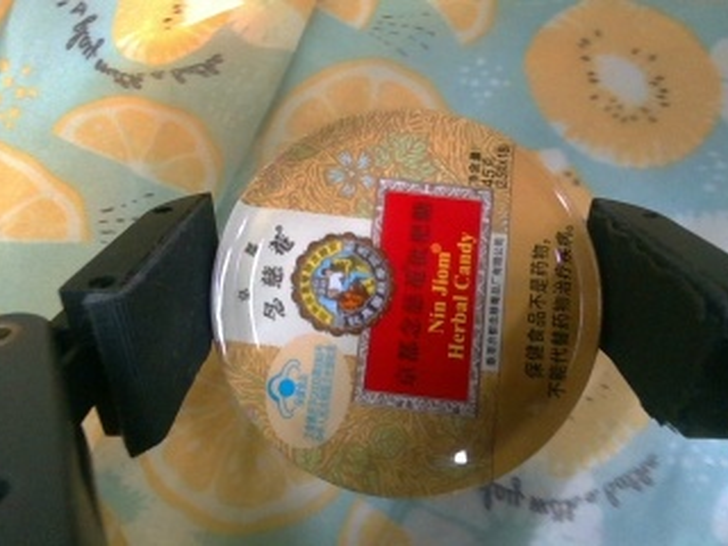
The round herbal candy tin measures 6.2 cm across.
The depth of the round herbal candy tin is 8.0 cm.
